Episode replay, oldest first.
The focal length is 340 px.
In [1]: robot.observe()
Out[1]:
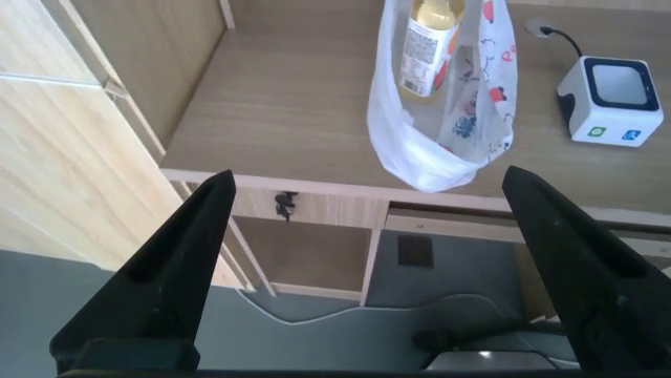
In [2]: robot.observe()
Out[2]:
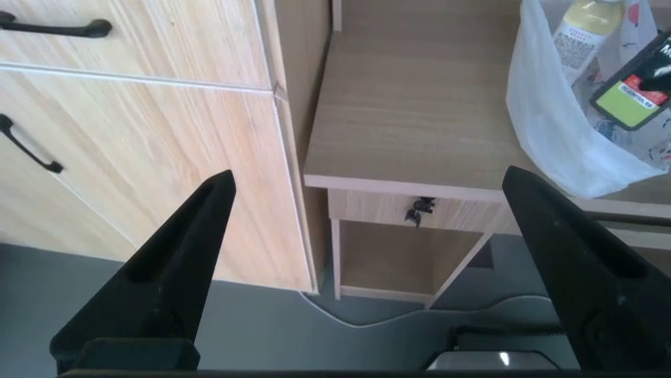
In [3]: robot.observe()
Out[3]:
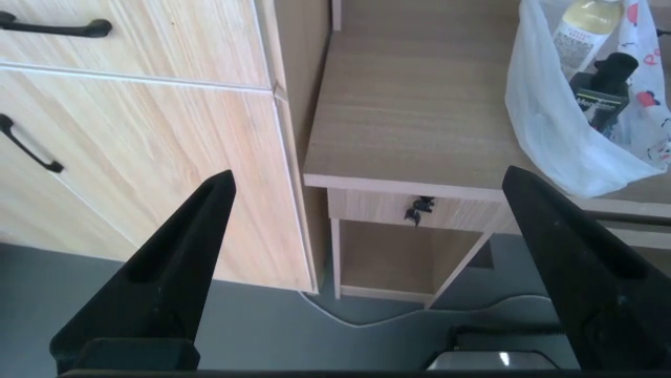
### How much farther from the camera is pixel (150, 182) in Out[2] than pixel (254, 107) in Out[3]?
19.0 cm

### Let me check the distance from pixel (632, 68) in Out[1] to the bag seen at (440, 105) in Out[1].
26.8 cm

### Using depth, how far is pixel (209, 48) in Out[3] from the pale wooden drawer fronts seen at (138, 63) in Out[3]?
9.7 cm

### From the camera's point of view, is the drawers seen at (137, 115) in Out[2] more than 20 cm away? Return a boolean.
true

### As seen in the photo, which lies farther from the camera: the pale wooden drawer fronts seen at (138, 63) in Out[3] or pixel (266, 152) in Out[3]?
pixel (266, 152) in Out[3]

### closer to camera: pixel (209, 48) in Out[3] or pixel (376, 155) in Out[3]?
pixel (209, 48) in Out[3]

